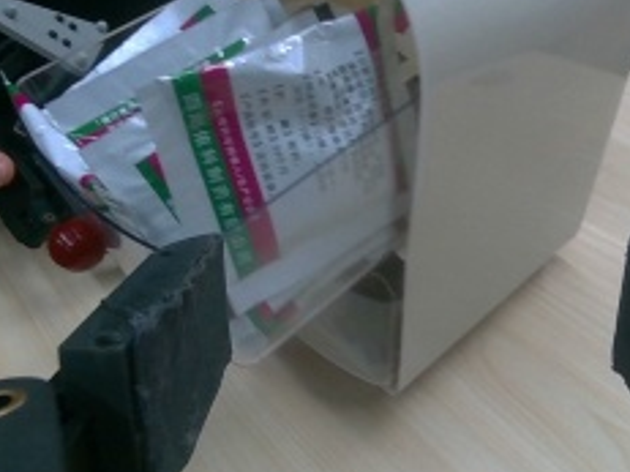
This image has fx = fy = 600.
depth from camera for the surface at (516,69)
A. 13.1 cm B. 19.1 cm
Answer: B.
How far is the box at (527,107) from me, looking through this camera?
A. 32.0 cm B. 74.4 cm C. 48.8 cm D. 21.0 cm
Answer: D.
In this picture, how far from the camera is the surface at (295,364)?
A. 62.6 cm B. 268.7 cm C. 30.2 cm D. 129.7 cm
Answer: C.
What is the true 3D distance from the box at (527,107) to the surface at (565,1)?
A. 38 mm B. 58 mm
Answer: A.
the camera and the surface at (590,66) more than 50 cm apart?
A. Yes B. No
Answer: B.
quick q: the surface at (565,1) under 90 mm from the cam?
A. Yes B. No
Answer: B.
